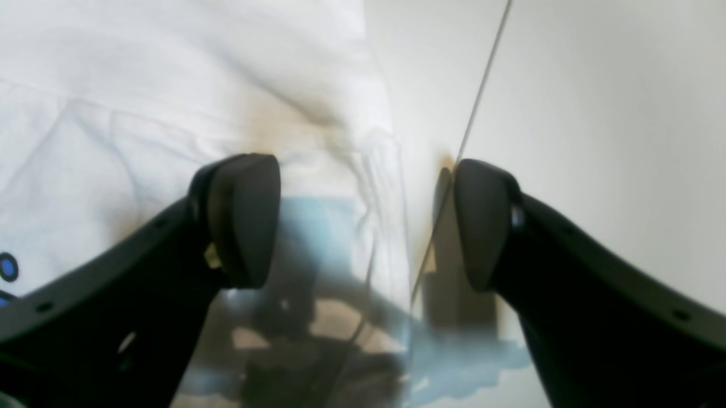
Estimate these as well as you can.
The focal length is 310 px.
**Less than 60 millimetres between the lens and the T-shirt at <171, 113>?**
No.

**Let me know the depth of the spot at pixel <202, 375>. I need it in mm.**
~125 millimetres.

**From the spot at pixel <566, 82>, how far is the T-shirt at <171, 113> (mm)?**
~158 millimetres.

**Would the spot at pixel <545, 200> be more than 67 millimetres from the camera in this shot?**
Yes.

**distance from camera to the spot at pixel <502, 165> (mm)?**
~127 millimetres.

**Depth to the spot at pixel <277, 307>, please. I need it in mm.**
~125 millimetres.

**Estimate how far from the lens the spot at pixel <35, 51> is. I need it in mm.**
~109 millimetres.

